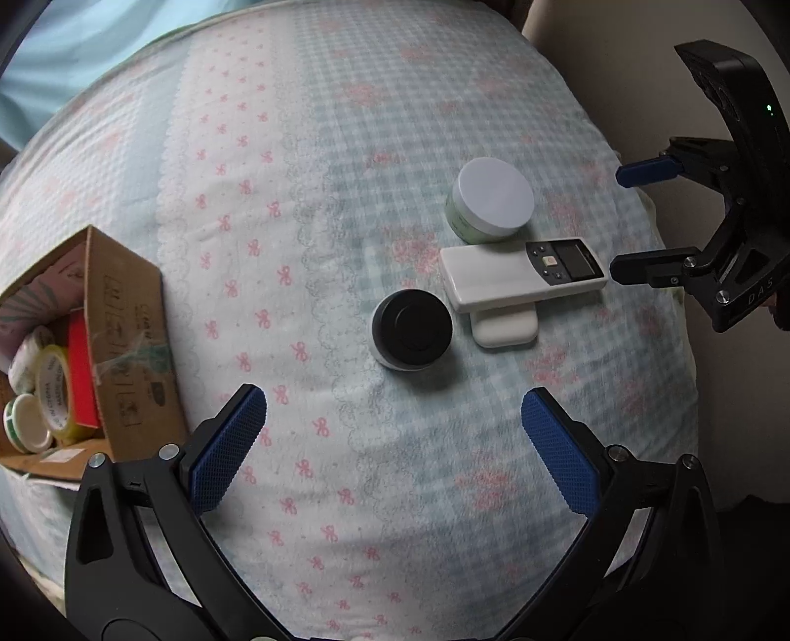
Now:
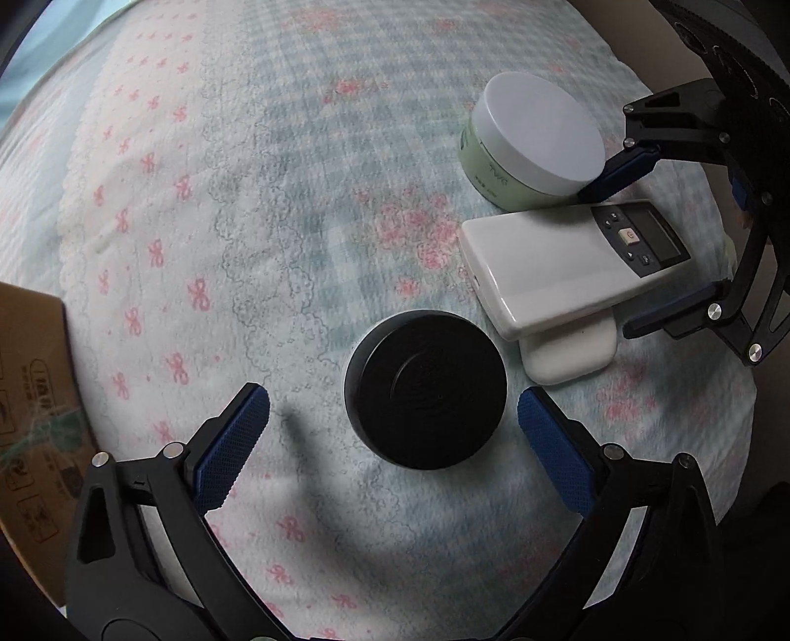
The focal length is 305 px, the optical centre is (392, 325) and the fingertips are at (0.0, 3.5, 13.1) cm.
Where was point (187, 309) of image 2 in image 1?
[275, 283]
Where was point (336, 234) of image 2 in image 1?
[370, 250]
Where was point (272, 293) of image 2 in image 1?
[332, 279]
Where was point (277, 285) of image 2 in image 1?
[335, 274]
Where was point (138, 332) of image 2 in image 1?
[235, 295]
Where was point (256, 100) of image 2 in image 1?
[323, 159]
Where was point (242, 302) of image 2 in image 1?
[313, 282]
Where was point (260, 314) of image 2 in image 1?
[323, 290]
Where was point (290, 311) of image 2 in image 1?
[341, 290]
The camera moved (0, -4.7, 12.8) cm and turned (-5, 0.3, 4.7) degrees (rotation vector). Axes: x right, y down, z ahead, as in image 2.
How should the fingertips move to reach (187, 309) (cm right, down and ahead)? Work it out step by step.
Same point in image 1: (275, 283)
Lens distortion: too large to triangulate
Depth ≈ 14.6 cm
Right of the camera ≈ -11.8 cm
Down from the camera ≈ -0.9 cm
Offset = (right, down, depth) − fingertips = (-11.8, -0.9, 14.6) − (0.0, 3.5, 13.1) = (-11.8, -4.4, 1.5) cm
If I closed now, would that point be between the fingertips? no
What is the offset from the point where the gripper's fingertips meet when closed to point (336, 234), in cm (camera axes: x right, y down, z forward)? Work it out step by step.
Same point in image 1: (370, 250)
Lens distortion: small
Corrected for the turn = (370, 250) rotated by (5, -0.3, -4.7) degrees = (360, 223)
Parallax in x = 360 − 336 = 24 px
Pixels from centre = 360 − 392 = -32 px
Depth = (focal length × move right − pixels from centre × move ahead) ÷ parallax = (305 × 0 − (-32) × 12.8) ÷ 24 = (0 − (-409.6)) ÷ 24 = 409.6 ÷ 24 = 17.1 cm
Right of the camera ≈ -3.3 cm
Down from the camera ≈ -5.3 cm
Offset = (right, down, depth) − fingertips = (-3.3, -5.3, 17.1) − (0.0, 3.5, 13.1) = (-3.3, -8.8, 4.0) cm
If I closed now, would that point be between the fingertips? no
